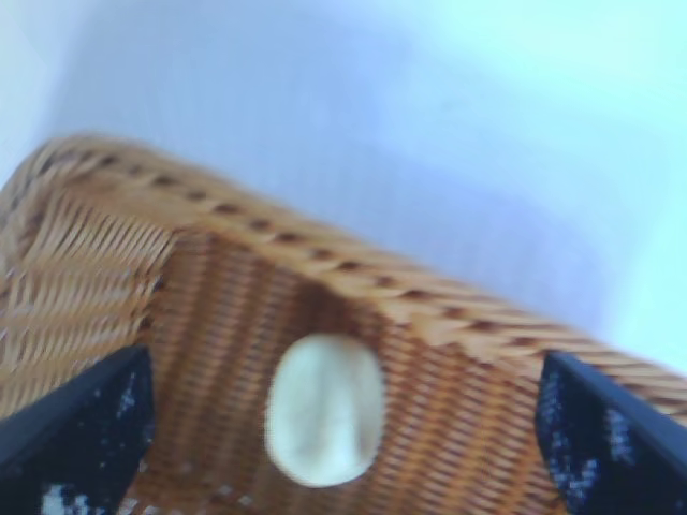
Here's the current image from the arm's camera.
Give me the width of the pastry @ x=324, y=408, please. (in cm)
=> 5.7
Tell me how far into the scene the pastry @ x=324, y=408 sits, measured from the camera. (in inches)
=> 9.8
